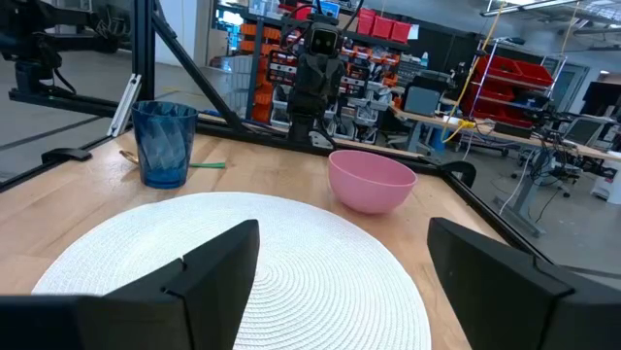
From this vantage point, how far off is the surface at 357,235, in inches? 17.5 in
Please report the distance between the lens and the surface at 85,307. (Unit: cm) 3.6 cm
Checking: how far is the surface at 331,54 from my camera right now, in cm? 57.3 cm
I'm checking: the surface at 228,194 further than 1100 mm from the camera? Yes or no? no
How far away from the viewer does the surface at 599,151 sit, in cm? 252.6 cm
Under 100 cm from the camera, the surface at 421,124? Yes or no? no
